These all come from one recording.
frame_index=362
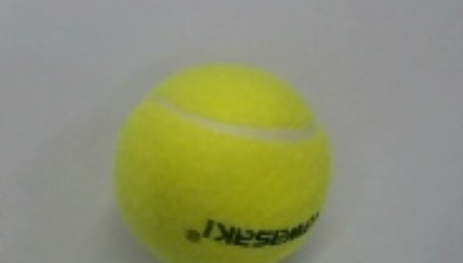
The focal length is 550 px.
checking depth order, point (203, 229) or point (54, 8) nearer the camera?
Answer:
point (203, 229)
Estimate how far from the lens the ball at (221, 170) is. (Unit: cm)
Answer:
14.3
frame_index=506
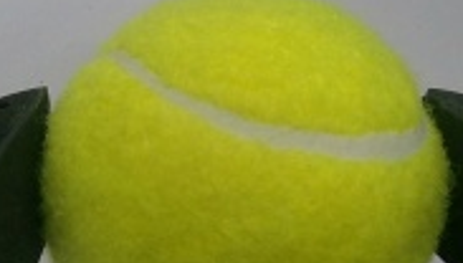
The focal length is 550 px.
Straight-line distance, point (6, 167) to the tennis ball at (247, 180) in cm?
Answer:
3.8
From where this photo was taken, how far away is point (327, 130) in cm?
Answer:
8.2
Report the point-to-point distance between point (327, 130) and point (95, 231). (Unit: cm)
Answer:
3.9
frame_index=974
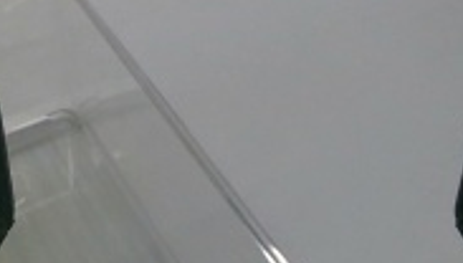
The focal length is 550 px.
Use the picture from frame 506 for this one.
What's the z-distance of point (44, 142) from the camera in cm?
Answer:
9.9
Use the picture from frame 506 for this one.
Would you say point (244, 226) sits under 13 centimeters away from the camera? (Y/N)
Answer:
Y
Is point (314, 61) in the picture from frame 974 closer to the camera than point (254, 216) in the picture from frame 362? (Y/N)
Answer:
N
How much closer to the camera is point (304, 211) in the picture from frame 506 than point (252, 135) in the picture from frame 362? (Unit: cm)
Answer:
6.9
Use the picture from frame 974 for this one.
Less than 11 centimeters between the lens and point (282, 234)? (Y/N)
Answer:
N
